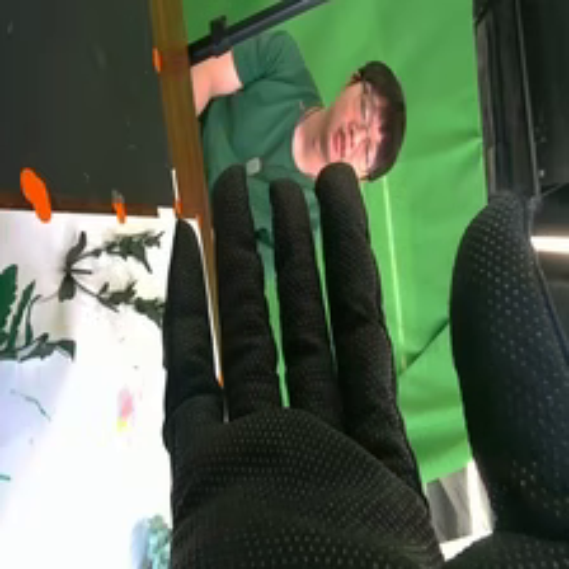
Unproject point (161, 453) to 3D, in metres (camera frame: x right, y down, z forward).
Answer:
(-0.131, 0.100, 0.296)

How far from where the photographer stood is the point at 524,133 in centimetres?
226.7

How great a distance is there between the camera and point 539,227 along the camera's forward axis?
218.2 centimetres

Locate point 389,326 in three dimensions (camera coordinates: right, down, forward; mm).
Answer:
(495, 119, 1382)

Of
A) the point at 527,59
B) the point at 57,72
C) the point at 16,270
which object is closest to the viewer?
the point at 16,270

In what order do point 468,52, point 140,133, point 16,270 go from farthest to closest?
point 468,52 > point 140,133 > point 16,270

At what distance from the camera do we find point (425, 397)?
51.18 inches

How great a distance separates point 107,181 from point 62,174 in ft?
0.165

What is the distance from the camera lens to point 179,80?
0.460 metres

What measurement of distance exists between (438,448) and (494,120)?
2.015 meters

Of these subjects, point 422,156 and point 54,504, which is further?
point 422,156

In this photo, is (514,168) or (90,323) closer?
(90,323)

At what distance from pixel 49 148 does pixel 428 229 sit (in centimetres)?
145.0

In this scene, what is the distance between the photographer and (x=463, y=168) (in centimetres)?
136.4

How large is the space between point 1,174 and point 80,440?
0.109 meters

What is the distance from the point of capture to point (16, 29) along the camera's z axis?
0.635 feet

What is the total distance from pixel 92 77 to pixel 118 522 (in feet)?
0.724

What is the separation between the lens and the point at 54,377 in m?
0.191

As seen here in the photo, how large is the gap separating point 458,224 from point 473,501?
10.119 ft

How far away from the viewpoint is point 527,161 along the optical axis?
2255mm

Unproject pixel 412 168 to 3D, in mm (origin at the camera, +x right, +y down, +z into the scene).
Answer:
(604, -308, 1377)

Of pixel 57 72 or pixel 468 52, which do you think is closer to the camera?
pixel 57 72

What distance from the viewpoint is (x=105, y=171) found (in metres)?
0.264
